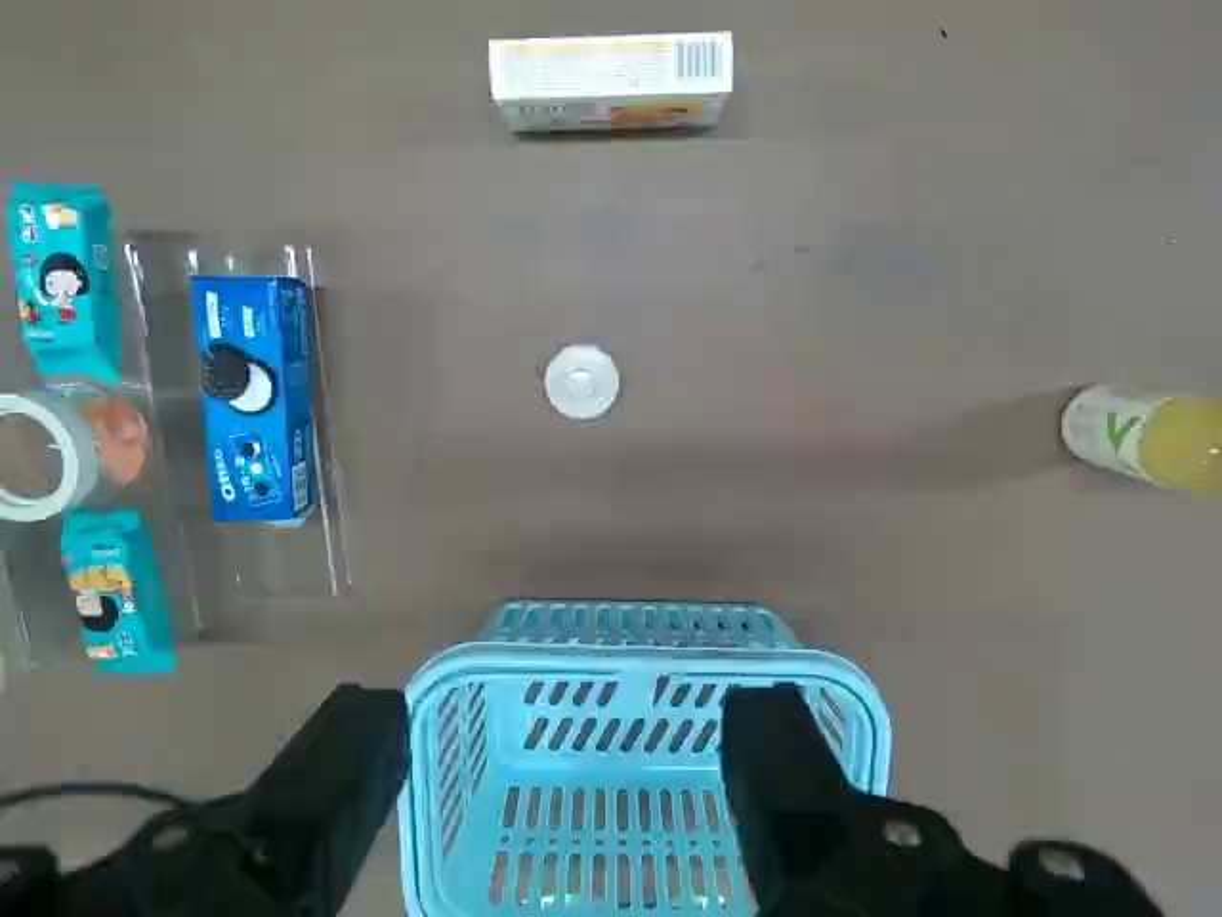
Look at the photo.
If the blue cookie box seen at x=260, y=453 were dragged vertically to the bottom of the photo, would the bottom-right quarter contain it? no
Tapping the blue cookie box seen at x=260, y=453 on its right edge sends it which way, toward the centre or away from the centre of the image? away from the centre
